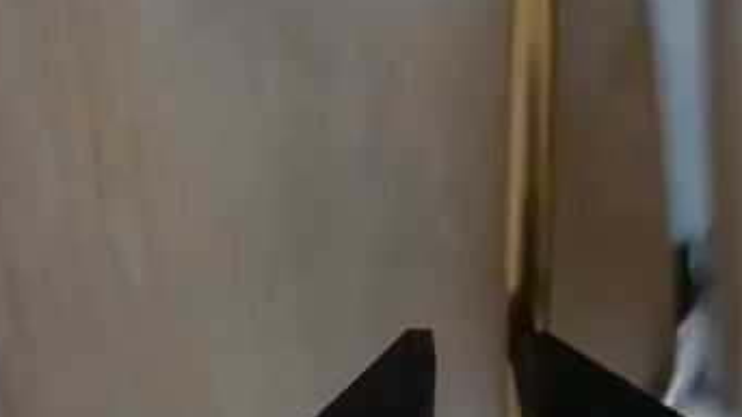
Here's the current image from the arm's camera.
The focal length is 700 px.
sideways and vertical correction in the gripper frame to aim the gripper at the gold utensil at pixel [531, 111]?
right 6 mm / up 39 mm
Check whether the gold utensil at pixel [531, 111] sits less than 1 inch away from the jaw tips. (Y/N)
N
